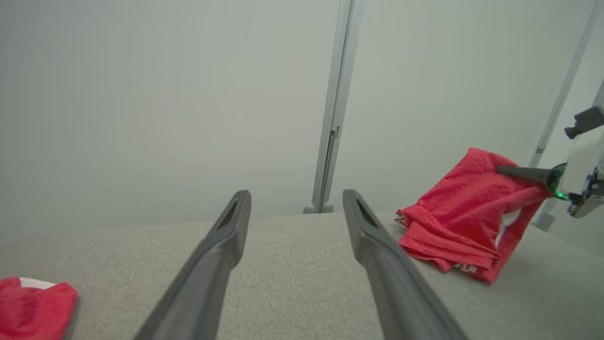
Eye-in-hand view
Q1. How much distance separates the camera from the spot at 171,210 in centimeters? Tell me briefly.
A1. 63.9 cm or so.

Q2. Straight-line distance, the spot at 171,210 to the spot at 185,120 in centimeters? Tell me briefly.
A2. I get 25.3 cm.

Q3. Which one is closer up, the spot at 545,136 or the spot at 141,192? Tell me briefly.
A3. the spot at 141,192

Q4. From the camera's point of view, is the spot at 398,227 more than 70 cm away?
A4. no

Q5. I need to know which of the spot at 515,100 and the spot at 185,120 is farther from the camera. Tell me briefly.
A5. Looks like the spot at 515,100.

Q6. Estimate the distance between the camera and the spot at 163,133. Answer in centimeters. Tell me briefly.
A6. 57.0 cm.

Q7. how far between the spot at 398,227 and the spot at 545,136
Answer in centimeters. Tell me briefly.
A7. ~102.9 cm

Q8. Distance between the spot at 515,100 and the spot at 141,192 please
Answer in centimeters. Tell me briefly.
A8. I'd say 131.4 cm.

